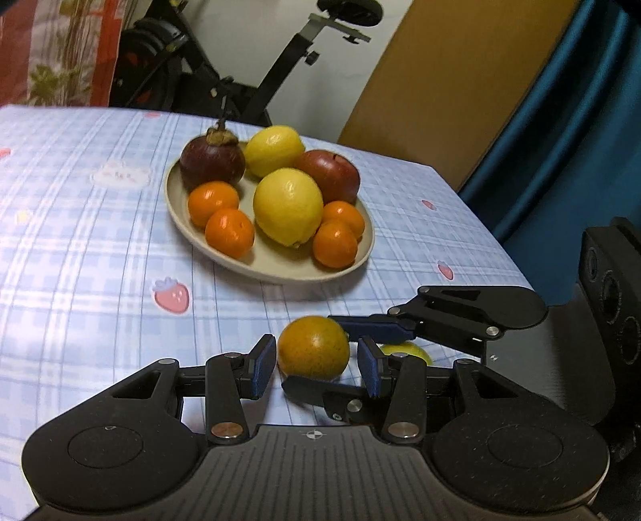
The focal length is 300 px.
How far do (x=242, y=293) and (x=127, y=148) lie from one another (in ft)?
0.742

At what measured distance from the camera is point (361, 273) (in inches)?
10.68

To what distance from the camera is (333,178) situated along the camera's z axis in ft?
0.863

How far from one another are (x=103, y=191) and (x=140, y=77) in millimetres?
990

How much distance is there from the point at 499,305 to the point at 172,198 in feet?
0.794

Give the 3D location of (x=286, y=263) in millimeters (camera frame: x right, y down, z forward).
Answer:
(-23, -6, 238)

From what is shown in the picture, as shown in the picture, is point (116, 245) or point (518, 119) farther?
point (518, 119)

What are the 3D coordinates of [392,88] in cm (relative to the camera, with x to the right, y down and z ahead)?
(16.0, -38.3, 52.9)

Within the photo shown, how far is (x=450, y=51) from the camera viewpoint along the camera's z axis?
1.446ft

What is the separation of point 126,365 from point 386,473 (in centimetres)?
15.4

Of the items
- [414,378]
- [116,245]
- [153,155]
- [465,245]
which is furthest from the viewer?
[465,245]

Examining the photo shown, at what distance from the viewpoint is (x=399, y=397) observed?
76mm

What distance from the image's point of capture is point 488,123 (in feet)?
1.714

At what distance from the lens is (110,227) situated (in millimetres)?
193

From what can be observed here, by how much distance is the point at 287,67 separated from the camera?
0.785 m

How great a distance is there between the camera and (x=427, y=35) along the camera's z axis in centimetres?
43.1

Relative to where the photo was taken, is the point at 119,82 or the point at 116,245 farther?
the point at 119,82

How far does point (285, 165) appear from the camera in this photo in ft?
0.917

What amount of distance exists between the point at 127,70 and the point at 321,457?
129.5 cm

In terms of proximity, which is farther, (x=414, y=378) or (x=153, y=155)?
(x=153, y=155)

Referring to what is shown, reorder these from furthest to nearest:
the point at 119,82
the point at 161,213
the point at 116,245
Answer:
1. the point at 119,82
2. the point at 161,213
3. the point at 116,245

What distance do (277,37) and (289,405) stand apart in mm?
1287

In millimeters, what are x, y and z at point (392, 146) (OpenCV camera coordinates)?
(173, -283, 621)
